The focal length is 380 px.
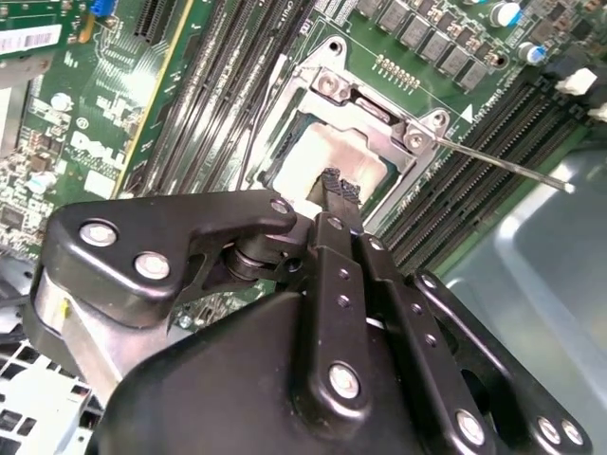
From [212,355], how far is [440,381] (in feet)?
0.143

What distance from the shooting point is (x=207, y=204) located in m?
0.096

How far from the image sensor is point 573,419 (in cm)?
8.7

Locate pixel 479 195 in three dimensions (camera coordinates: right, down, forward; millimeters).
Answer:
(88, -15, 185)

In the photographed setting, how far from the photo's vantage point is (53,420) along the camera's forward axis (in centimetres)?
22.2

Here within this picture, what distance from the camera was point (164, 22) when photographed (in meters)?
0.147

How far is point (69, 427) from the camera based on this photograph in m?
0.220

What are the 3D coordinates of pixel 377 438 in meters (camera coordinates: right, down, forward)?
(0.013, 0.036, 0.063)

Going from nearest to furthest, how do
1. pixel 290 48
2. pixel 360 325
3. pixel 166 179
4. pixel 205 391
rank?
pixel 205 391 → pixel 360 325 → pixel 290 48 → pixel 166 179

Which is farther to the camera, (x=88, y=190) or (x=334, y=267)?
(x=88, y=190)

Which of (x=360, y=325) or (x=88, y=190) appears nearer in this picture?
(x=360, y=325)

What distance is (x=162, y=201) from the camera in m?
0.088

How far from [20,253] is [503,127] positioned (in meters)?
0.263

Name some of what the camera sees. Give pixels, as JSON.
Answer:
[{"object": "thin wire lever", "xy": [504, 163]}]

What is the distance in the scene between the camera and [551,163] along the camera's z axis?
0.177 m

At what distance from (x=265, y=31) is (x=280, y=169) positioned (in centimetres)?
5.8

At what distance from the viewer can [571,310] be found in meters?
0.144
